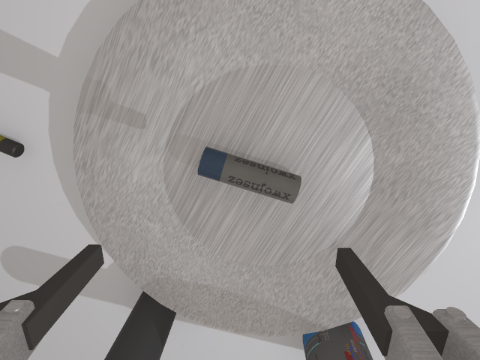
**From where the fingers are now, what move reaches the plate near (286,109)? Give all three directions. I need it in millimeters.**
right 40 mm / up 55 mm / forward 93 mm

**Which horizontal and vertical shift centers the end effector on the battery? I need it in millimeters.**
right 14 mm / up 14 mm

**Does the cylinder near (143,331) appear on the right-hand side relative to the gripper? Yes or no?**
no

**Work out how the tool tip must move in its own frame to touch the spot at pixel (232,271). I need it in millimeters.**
right 2 mm / down 77 mm / forward 95 mm

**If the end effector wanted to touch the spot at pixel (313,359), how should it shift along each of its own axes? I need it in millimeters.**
right 66 mm / down 135 mm / forward 63 mm

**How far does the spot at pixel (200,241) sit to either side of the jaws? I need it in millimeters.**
left 25 mm

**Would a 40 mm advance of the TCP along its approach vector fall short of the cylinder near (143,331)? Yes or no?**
yes

